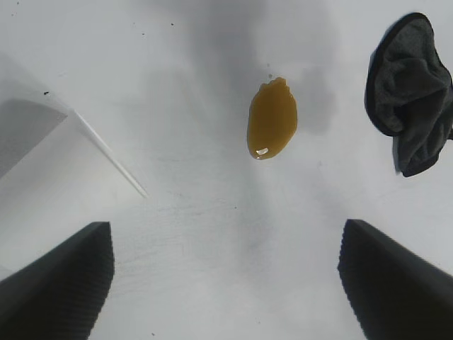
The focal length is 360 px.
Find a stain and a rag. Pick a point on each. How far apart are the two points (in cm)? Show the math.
Stain: pixel (272, 118), depth ≈ 32.4 cm
Rag: pixel (412, 91), depth ≈ 36.4 cm
Gap across the image ≈ 14.6 cm
Depth gap = 36.4 - 32.4 = 4.0 cm
Distance = sqrt(gap across the image^2 + depth gap^2) = sqrt(14.6^2 + 4.0^2) = 15.1 cm
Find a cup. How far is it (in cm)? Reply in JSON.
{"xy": [32, 127], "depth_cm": 23.4}
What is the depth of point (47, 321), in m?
0.081
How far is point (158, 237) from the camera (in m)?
0.285
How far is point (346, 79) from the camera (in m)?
0.359
